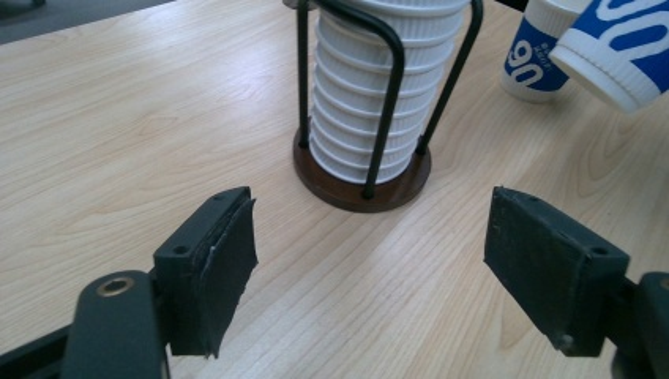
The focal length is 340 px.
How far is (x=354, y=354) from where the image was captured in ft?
0.596

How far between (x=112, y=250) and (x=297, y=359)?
0.127 meters

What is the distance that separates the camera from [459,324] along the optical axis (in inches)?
7.77

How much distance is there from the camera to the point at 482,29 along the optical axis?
1.442 feet

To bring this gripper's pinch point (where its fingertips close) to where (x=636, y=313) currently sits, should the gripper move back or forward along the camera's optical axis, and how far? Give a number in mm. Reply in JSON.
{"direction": "back", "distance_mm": 54}

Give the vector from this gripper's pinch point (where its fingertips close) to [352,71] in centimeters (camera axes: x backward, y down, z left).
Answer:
(-6.5, -6.7, 0.1)

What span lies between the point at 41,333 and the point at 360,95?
0.671 ft

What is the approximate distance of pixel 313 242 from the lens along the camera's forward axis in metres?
0.221

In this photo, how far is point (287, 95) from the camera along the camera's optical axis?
1.022 ft

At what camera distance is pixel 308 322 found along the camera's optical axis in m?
0.189

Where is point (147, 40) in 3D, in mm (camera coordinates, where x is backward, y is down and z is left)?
(-343, -150, 188)

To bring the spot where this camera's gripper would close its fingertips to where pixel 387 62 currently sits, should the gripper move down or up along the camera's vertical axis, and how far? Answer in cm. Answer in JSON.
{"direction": "up", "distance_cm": 6.9}

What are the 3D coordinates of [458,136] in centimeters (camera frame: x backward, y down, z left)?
(-30.2, -4.6, -11.1)

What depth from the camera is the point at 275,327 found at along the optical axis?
0.610 ft

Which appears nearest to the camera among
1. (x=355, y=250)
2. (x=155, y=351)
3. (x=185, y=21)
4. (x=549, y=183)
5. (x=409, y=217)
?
(x=155, y=351)

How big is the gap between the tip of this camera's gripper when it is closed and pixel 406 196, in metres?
0.134

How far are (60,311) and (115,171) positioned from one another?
98 mm

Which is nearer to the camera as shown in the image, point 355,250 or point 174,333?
point 174,333

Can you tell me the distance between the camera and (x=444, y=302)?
20.5 cm

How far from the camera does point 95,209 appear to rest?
0.715ft

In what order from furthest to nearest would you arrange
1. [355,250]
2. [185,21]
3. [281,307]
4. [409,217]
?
[185,21]
[409,217]
[355,250]
[281,307]

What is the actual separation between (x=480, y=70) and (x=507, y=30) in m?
0.124

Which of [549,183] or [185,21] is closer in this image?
[549,183]

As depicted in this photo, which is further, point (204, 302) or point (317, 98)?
point (317, 98)

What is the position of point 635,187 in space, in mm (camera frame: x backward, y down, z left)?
(-287, -1, -256)

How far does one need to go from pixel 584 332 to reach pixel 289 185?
0.662ft
